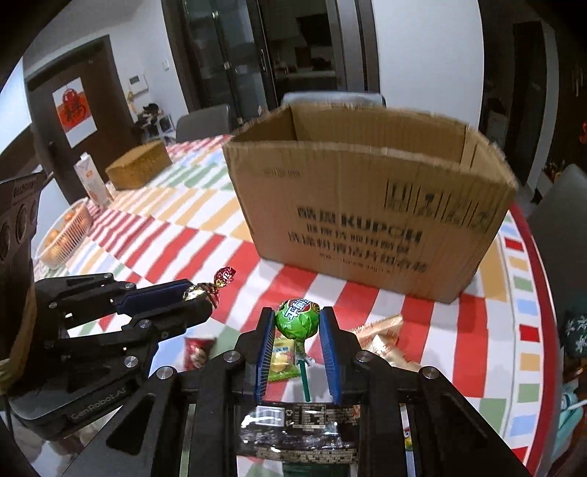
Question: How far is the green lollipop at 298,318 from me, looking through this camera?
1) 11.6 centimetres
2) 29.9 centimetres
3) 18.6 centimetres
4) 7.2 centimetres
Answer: 1

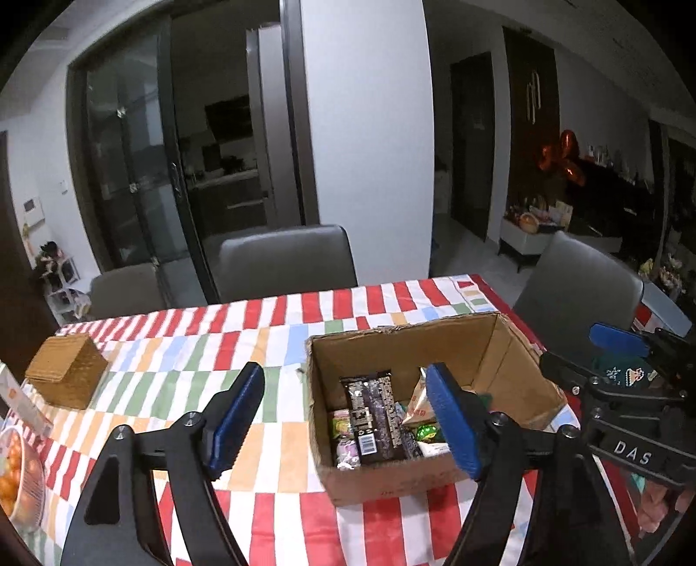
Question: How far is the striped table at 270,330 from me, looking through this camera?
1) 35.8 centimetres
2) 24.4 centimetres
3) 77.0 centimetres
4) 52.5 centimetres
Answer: 4

